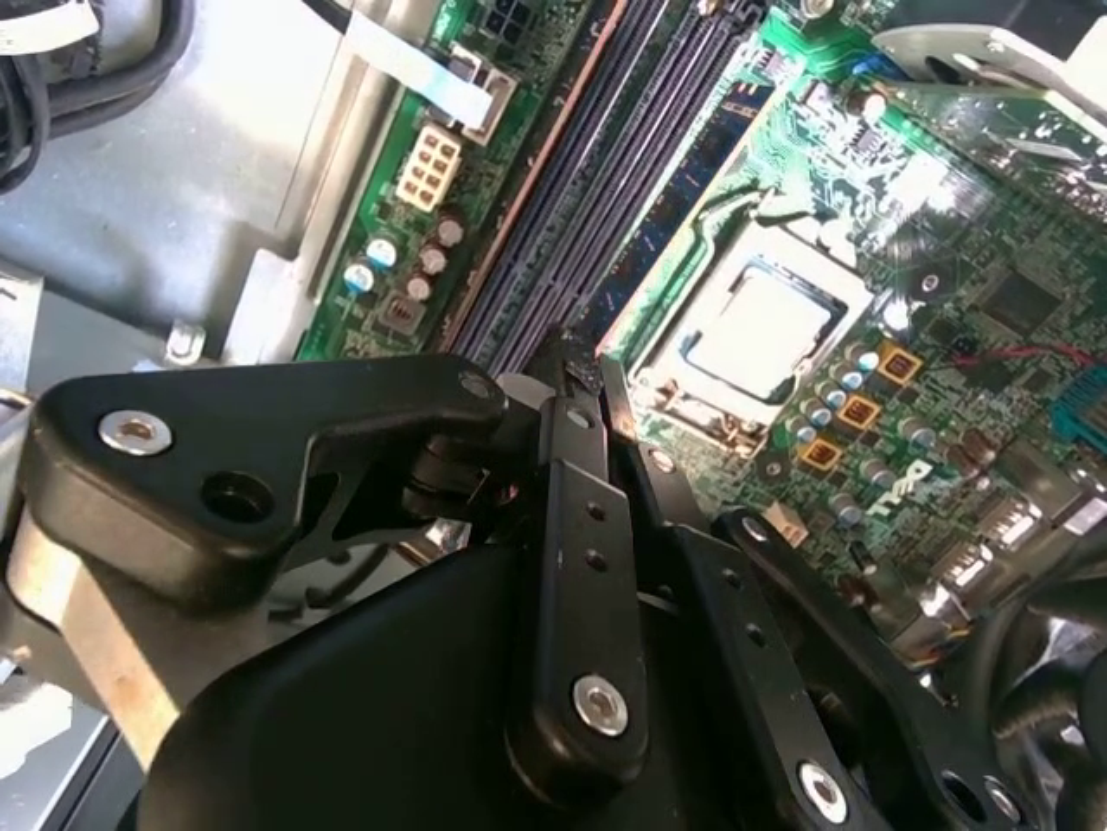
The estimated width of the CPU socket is 2.6in.
